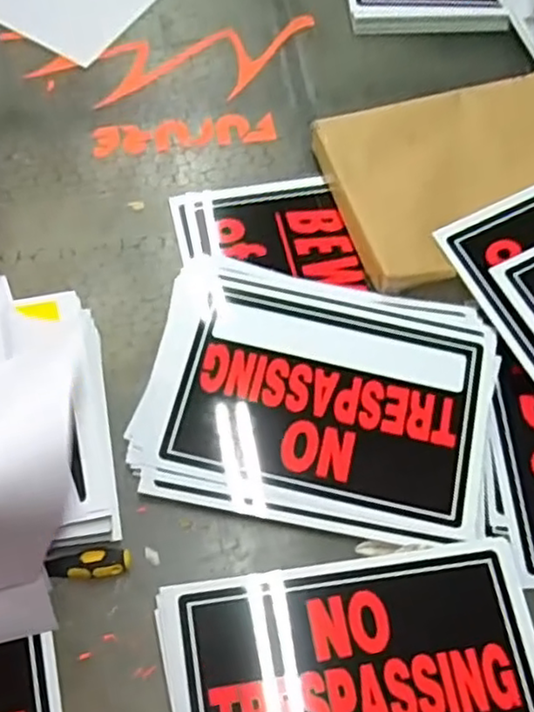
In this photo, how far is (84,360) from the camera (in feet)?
2.29

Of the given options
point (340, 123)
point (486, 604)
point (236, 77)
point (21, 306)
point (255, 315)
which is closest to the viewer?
point (486, 604)

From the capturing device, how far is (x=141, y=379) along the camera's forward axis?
2.514 feet

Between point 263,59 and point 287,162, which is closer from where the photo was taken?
point 287,162

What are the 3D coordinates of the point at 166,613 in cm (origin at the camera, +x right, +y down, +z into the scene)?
(-9.8, 25.1, 61.9)

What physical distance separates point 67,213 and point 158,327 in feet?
0.71

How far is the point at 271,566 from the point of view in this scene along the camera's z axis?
0.67 meters

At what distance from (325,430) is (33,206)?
1.587 ft

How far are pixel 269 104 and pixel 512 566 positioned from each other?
0.71 metres

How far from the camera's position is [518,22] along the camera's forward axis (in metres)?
1.12

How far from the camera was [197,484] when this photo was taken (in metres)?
0.70

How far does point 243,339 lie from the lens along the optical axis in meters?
0.79

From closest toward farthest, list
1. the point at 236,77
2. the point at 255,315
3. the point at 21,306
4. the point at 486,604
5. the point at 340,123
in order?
the point at 486,604
the point at 21,306
the point at 255,315
the point at 340,123
the point at 236,77

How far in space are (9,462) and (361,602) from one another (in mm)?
366

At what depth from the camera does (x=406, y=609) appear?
0.63 m

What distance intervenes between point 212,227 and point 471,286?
32.8 centimetres

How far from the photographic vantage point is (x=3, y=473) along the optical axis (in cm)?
60.6

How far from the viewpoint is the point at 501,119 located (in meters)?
0.99

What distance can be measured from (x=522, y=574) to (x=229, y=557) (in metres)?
0.30

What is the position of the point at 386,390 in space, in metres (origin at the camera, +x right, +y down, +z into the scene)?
(0.134, 0.043, 0.770)

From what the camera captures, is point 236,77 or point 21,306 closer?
point 21,306

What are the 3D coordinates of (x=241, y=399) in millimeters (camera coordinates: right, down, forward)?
(-28, 51, 752)

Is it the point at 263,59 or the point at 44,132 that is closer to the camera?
the point at 44,132
